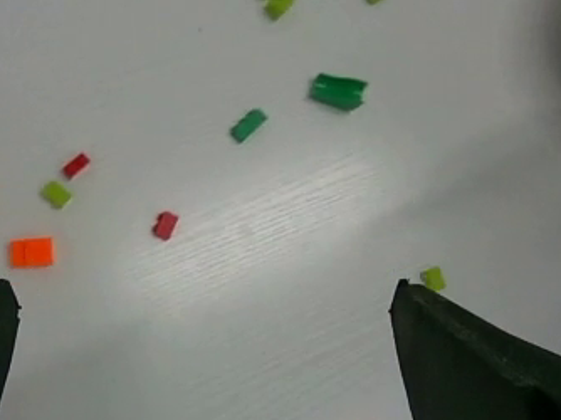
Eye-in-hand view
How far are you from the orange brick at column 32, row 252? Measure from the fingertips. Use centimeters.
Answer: around 26.3cm
